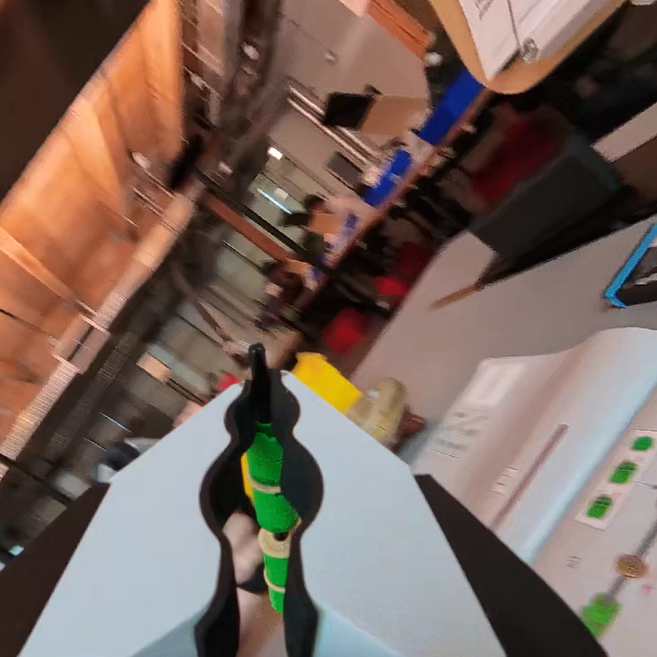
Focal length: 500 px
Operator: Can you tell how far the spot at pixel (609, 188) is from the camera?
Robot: ~47.2 centimeters
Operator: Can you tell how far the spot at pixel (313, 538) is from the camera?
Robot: ~7.7 centimeters
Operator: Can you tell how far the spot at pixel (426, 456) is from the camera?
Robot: ~42.8 centimeters
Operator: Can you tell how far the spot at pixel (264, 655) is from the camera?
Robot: ~41.3 centimeters
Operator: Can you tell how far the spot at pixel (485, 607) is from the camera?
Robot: ~6.8 centimeters
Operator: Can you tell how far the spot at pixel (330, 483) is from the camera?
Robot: ~9.1 centimeters
